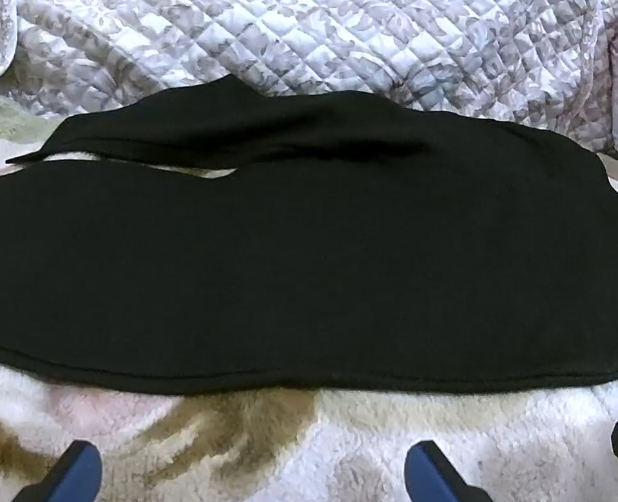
Give the depth of the spot at pixel [105, 301] relative to the camera. Tell me briefly. Looks like 16.4 cm.
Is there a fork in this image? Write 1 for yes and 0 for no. 0
